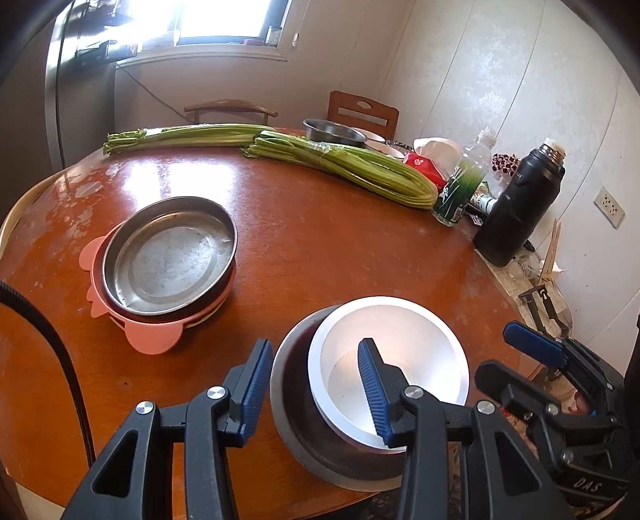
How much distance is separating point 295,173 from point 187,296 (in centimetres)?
34.1

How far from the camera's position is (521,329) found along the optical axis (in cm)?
13.2

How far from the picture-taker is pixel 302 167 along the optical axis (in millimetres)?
483

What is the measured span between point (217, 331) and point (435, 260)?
1.086 ft

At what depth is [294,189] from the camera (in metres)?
0.41

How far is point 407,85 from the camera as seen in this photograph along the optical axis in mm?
1084

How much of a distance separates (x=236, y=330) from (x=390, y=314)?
130 millimetres

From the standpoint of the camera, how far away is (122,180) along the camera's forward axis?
322mm

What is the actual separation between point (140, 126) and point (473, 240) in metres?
1.53

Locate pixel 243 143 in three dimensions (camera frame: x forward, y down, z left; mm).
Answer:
(488, -259, 166)

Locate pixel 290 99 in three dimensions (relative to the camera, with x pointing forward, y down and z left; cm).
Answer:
(118.7, -91.0, 16.0)

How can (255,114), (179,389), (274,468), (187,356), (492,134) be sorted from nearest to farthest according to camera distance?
(274,468)
(179,389)
(187,356)
(492,134)
(255,114)

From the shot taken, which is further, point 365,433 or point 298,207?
point 298,207

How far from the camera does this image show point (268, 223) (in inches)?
12.65

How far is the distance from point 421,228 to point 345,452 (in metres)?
0.40

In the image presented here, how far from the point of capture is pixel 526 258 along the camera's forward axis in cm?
46.1

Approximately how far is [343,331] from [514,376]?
0.11 m

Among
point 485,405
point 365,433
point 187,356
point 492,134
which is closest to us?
point 485,405

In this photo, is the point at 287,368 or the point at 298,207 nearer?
the point at 287,368

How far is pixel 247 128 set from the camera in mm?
483

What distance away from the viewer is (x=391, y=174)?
1.508ft

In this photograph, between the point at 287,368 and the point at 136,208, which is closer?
the point at 287,368

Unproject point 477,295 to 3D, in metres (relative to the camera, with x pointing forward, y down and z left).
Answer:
(0.338, 0.051, -0.253)
